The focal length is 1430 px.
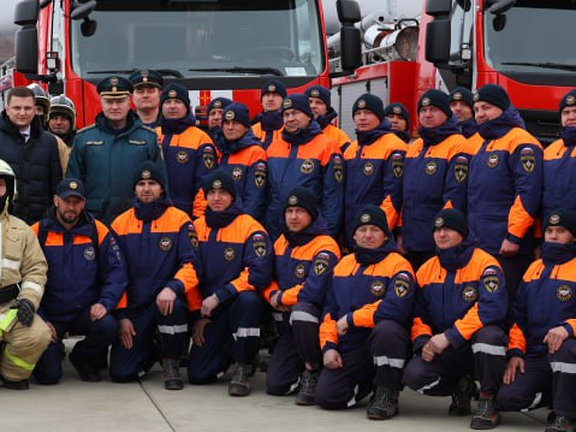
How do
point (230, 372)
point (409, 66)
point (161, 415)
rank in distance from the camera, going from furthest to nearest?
1. point (409, 66)
2. point (230, 372)
3. point (161, 415)

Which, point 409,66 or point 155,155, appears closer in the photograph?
point 155,155

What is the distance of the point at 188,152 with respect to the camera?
9812mm

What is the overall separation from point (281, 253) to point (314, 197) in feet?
1.32

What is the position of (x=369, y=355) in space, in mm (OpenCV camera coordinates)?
(468, 808, 8498)

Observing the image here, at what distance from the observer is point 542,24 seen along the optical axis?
458 inches

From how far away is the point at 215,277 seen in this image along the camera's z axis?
9.17m

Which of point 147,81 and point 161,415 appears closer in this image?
point 161,415

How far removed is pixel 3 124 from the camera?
9.47 m

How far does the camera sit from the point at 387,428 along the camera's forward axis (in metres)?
8.09

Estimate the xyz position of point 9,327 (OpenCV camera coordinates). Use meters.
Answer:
(-1.72, 0.69, 8.75)

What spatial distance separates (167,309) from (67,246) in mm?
764

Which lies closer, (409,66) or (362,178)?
(362,178)

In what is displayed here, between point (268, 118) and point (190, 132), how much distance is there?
0.61 meters

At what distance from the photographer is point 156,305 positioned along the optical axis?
910 cm

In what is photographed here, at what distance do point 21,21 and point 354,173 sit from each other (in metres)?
3.56

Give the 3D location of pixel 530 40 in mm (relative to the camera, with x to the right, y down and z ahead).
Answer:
(1920, -1401, 11567)

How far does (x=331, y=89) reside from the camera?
42.3 feet

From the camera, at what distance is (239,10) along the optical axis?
11855mm

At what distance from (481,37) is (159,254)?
12.2 feet

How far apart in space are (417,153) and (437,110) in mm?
311

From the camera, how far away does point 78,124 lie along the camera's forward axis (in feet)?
37.0

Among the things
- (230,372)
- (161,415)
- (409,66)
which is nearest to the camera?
(161,415)
